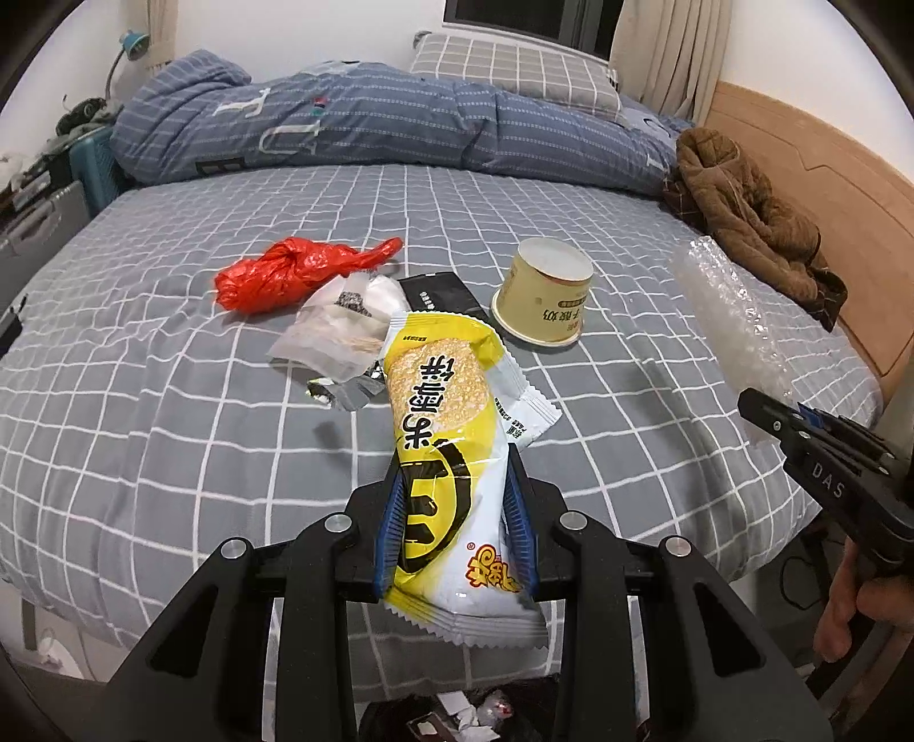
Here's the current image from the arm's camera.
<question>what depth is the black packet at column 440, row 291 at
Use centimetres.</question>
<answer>31.5 cm</answer>
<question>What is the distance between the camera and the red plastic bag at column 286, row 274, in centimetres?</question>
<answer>25.9 cm</answer>
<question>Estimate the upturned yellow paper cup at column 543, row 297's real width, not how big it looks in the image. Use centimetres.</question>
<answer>6.9 cm</answer>
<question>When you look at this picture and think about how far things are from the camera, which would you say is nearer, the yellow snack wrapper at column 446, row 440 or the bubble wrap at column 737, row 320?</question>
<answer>The yellow snack wrapper</answer>
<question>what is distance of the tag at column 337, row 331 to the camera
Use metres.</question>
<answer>0.232 m</answer>
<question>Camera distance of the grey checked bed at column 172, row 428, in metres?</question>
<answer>0.175 m</answer>
